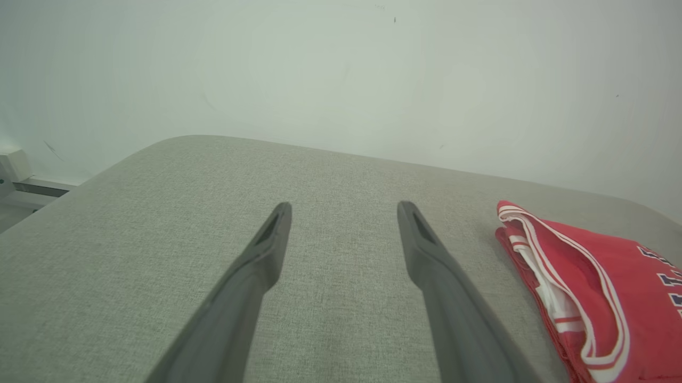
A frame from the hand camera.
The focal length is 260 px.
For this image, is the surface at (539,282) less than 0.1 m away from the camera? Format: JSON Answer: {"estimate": false}
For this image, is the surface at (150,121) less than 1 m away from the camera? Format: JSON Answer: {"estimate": true}
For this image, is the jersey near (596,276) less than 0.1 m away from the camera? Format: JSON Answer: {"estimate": false}
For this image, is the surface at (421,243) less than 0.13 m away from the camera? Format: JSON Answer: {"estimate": true}
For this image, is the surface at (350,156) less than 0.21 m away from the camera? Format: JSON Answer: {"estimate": false}
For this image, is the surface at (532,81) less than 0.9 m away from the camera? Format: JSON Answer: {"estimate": true}
